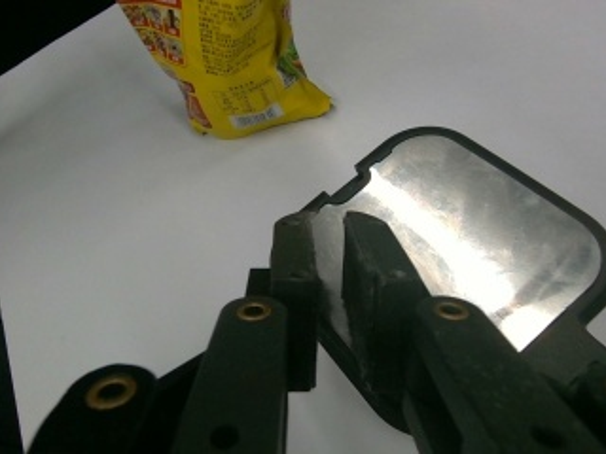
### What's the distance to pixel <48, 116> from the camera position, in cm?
34.8 cm.

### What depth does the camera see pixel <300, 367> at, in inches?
3.2 in.

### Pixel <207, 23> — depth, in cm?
20.1 cm.

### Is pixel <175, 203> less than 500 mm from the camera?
Yes.

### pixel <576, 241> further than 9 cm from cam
Yes.

